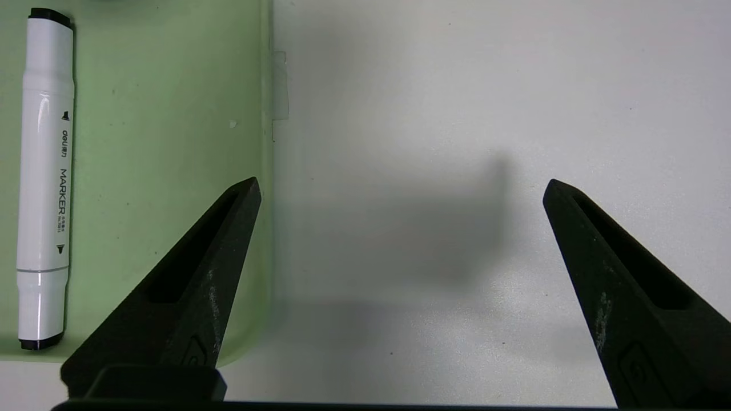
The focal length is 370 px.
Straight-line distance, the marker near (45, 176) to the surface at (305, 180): 11.5 centimetres.
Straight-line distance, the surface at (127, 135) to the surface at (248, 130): 5.9 centimetres.
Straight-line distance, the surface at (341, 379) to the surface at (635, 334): 12.2 centimetres.
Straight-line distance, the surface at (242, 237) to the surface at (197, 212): 7.5 centimetres.
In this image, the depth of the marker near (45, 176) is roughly 16.3 centimetres.
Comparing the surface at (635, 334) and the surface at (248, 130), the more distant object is the surface at (248, 130).
